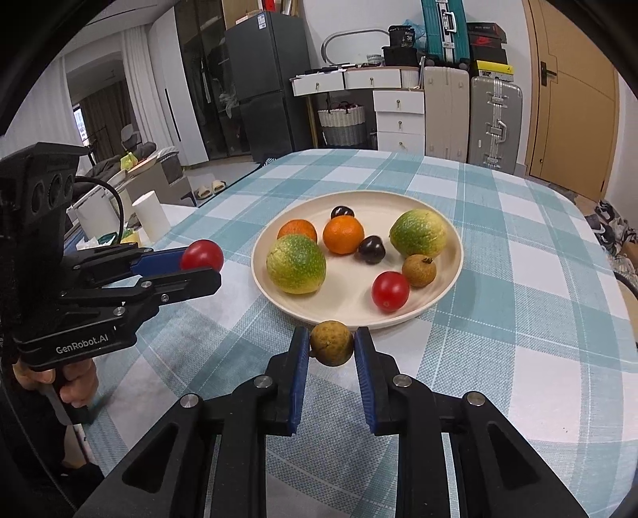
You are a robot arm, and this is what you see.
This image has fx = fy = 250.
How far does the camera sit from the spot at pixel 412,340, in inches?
7.0

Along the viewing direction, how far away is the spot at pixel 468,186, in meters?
0.363

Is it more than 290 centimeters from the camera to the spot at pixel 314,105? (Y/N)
N

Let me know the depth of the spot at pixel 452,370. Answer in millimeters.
154

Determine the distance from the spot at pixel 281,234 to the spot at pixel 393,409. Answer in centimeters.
20.8

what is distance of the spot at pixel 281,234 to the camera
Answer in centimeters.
24.5

